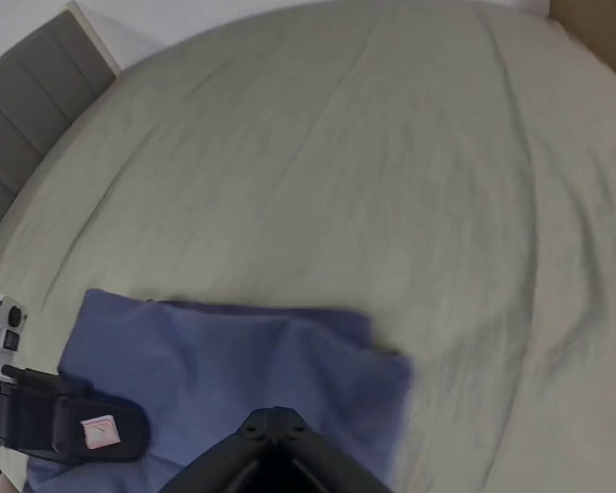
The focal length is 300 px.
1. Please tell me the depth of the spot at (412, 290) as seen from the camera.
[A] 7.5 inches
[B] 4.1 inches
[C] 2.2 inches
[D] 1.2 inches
[A]
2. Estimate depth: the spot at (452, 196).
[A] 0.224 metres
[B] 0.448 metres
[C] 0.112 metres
[A]
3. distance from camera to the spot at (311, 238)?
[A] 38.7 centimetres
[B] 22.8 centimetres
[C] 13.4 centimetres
[B]
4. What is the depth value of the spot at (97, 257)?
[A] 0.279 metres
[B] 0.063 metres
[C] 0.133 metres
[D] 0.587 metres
[A]
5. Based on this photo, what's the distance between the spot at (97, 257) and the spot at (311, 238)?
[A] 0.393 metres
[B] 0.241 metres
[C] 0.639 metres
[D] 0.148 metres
[B]
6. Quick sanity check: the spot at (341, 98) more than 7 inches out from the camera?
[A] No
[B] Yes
[B]
